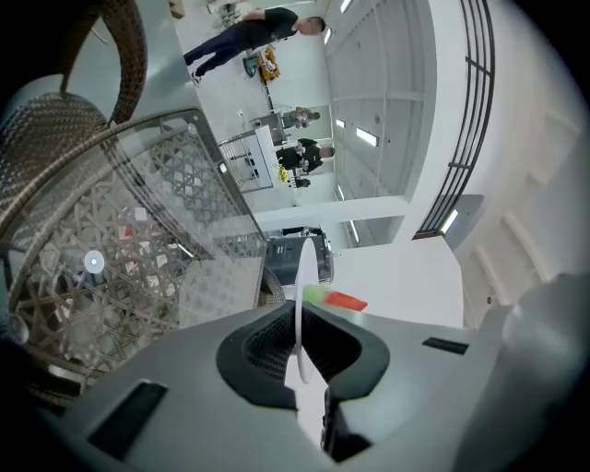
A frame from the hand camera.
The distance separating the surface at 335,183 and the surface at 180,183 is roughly 5875 mm.
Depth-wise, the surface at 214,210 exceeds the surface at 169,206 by 137 mm.
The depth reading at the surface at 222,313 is 328 mm.
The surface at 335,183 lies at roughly 5454 mm from the camera.
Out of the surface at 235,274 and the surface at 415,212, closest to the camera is the surface at 235,274.
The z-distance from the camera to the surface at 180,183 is 248 mm.
